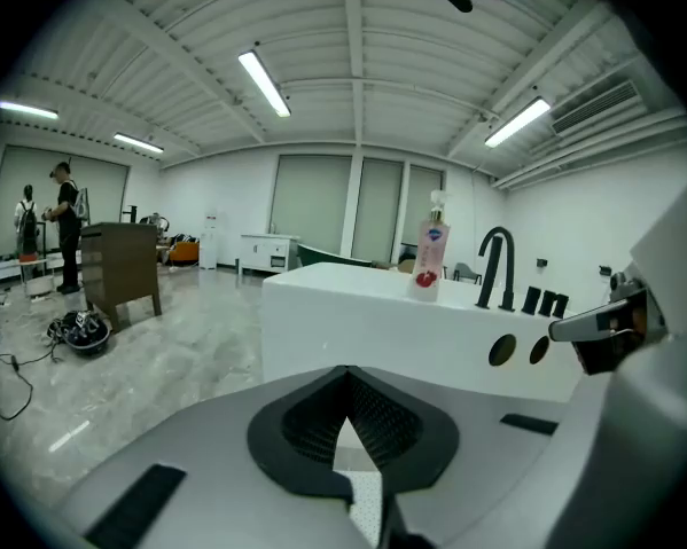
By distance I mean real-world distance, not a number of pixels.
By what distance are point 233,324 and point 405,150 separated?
155.31 inches

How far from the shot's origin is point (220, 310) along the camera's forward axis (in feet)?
4.738

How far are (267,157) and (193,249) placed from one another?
105.75 inches

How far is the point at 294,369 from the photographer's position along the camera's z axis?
1.414 ft

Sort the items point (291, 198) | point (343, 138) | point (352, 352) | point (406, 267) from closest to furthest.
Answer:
point (352, 352), point (406, 267), point (343, 138), point (291, 198)

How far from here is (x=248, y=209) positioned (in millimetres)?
3362

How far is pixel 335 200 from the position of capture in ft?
10.839

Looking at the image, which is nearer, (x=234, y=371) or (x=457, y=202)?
(x=234, y=371)

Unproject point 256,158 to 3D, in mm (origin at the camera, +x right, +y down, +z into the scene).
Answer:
(-1913, -2578, 3216)

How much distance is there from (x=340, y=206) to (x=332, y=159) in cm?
102.7

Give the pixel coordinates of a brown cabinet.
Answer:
(123, 271)

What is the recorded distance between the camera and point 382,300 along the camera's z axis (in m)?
0.383

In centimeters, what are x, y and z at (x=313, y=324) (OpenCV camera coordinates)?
(-7.3, 12.3, 40.7)

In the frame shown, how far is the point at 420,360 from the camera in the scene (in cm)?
39.3

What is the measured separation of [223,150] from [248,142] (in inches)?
27.52

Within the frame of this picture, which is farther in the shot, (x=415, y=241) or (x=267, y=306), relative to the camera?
(x=415, y=241)

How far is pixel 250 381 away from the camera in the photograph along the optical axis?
2.322 ft

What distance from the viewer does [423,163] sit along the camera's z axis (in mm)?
2951
